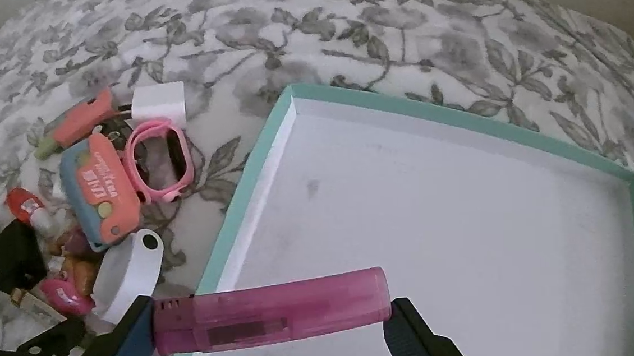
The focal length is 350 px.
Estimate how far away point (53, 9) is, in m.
0.50
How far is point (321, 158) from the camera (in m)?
0.23
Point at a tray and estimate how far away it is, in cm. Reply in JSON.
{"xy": [513, 235], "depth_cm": 18.1}
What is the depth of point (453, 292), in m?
0.18
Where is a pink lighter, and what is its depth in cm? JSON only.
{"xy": [276, 314], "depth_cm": 10.6}
